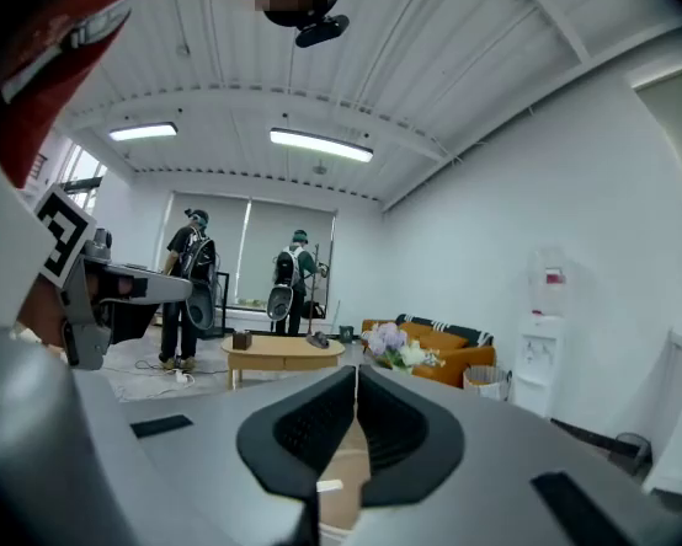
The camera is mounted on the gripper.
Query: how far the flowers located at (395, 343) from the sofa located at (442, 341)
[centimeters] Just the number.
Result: 144.6
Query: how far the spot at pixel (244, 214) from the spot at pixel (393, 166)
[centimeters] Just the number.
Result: 297.0
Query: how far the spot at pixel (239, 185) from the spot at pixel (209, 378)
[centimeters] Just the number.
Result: 341.8
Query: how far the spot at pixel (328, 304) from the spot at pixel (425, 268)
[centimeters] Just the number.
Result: 198.1
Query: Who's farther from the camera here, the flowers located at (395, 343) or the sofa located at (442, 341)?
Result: sofa
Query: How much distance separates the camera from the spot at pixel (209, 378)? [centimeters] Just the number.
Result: 147.3
